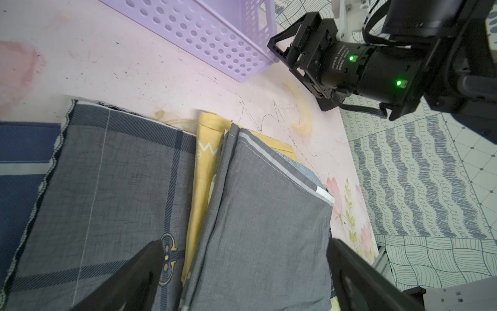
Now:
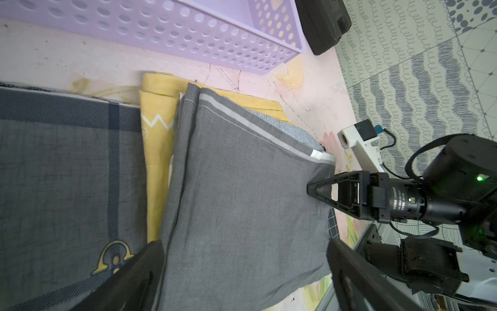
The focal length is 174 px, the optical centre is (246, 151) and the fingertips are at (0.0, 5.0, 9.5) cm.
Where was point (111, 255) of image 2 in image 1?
[164, 243]
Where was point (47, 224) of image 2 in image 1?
[133, 208]
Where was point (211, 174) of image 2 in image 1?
[241, 194]
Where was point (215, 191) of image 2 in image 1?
[242, 208]
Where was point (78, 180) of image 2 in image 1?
[153, 181]
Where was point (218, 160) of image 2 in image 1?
[246, 183]
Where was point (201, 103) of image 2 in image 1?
[240, 139]
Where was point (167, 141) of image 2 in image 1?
[212, 163]
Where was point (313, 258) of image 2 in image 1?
[315, 290]
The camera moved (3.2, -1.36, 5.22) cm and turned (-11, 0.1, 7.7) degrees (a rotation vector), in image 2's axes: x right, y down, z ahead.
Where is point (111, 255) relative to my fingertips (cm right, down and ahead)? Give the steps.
Match in image 1: (164, 243)
Lens distortion: small
With the camera's turn undone = (164, 243) rotated by (11, -0.1, -7.7) degrees = (180, 213)
Parallax in x = 180 - 111 = 69 px
Pixels from centre = 180 - 246 = -66 px
Depth = (focal length × move right - pixels from centre × move ahead) / parallax = (174 × 3.2 - (-66) × 5.22) / 69 = (556.8 - (-344.52)) / 69 = 901.32 / 69 = 13.1 cm
Right of the camera ≈ -10.2 cm
Down from the camera ≈ 7.3 cm
From the fingertips = (right, down, depth) - fingertips = (-10.2, 7.3, 13.1) - (0.0, 5.0, 9.5) = (-10.2, 2.3, 3.6) cm
Would the fingertips close on that exact spot? no
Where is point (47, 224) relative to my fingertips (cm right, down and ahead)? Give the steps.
Match in image 1: (133, 208)
Lens distortion: small
With the camera's turn undone = (133, 208) rotated by (11, -0.1, -7.7) degrees = (144, 187)
Parallax in x = 144 - 47 = 97 px
Pixels from centre = 144 - 246 = -102 px
Depth = (focal length × move right - pixels from centre × move ahead) / parallax = (174 × 3.2 - (-102) × 5.22) / 97 = (556.8 - (-532.44)) / 97 = 1089.24 / 97 = 11.2 cm
Right of the camera ≈ -12.8 cm
Down from the camera ≈ 4.4 cm
From the fingertips = (right, down, depth) - fingertips = (-12.8, 4.4, 11.2) - (0.0, 5.0, 9.5) = (-12.8, -0.6, 1.7) cm
Would the fingertips close on that exact spot? no
